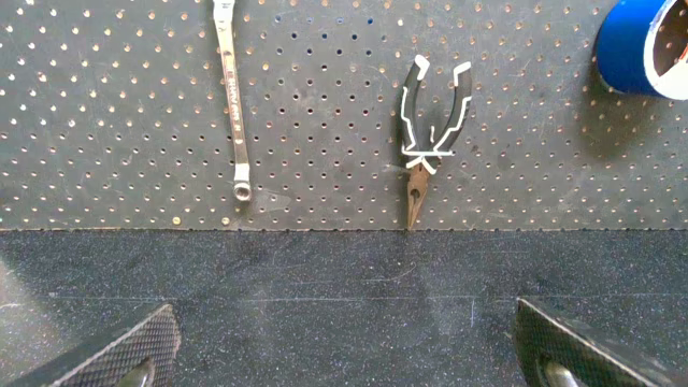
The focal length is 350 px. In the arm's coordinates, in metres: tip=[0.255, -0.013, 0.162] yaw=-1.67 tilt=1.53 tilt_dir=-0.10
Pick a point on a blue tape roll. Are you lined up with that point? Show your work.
Blue tape roll: pixel (627, 38)
Going straight down, the gripper lands: below the image
Error right in the image: about 0.219 m
Error up in the image: about 0.260 m
Image right, in the arm's axes = (cos(yaw), sin(yaw)) = (cos(-1.67), sin(-1.67)) = (-0.099, -0.995)
Image up, in the arm's axes = (-sin(yaw), cos(yaw)) = (0.995, -0.099)
Move = error right * image right + error up * image up = 0.219 * (-0.099, -0.995) + 0.260 * (0.995, -0.099) = (0.237, -0.244) m
New position = tip + move = (0.255, -0.013) + (0.237, -0.244) = (0.492, -0.257) m
Length of the move = sqrt(0.237^2 + (-0.244)^2) = 0.340 m
Lined up (within 0.02 m)? 0.340 >= 0.02, so no
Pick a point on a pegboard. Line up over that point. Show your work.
Pegboard: pixel (567, 161)
Going straight down, the gripper lands: below the image
Error right in the image: about 0.222 m
Error up in the image: about 0.275 m
Image right, in the arm's axes = (cos(yaw), sin(yaw)) = (cos(-1.67), sin(-1.67)) = (-0.099, -0.995)
Image up, in the arm's axes = (-sin(yaw), cos(yaw)) = (0.995, -0.099)
Move = error right * image right + error up * image up = 0.222 * (-0.099, -0.995) + 0.275 * (0.995, -0.099) = (0.252, -0.248) m
New position = tip + move = (0.255, -0.013) + (0.252, -0.248) = (0.507, -0.261) m
Length of the move = sqrt(0.252^2 + (-0.248)^2) = 0.354 m
Already lined up (within 0.02 m)? 0.354 >= 0.02, so no
